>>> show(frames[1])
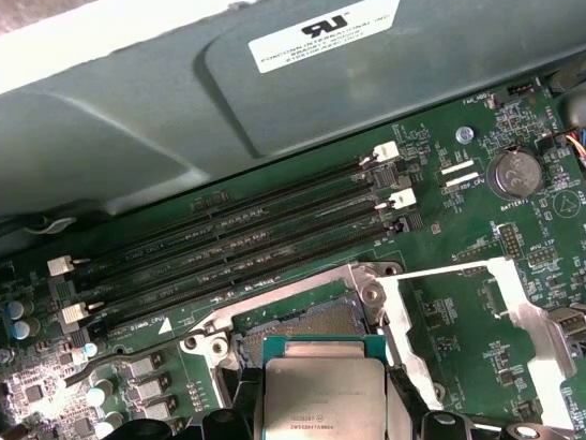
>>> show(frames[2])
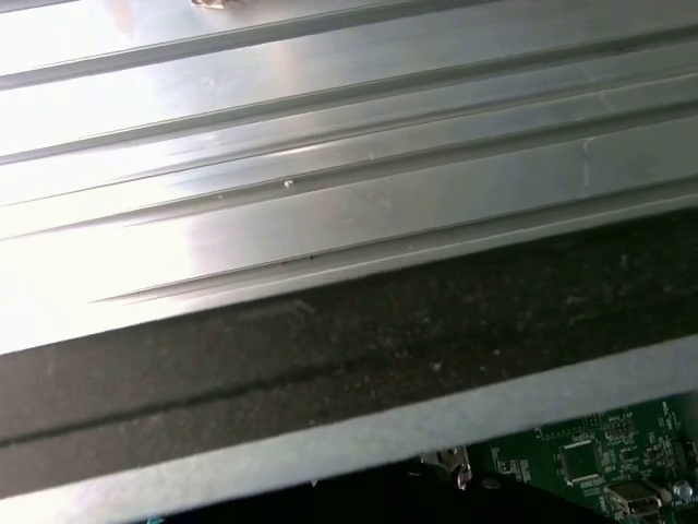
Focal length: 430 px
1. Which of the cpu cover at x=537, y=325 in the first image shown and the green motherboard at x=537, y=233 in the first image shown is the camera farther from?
The green motherboard.
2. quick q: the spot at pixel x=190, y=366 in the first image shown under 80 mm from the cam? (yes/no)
No.
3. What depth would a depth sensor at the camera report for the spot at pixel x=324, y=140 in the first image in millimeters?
~185 mm.
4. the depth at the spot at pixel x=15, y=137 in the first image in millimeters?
~90 mm.
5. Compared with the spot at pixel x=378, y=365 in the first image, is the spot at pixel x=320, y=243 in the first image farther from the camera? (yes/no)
Yes.
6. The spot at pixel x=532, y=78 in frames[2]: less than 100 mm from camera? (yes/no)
No.
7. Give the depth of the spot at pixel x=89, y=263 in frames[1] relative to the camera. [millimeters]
~188 mm.
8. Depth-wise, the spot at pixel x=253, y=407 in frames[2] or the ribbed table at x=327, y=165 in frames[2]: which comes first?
The spot at pixel x=253, y=407 in frames[2].
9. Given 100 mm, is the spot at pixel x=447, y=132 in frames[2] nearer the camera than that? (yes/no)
No.
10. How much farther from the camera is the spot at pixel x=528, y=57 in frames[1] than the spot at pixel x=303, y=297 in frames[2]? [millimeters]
126 mm.
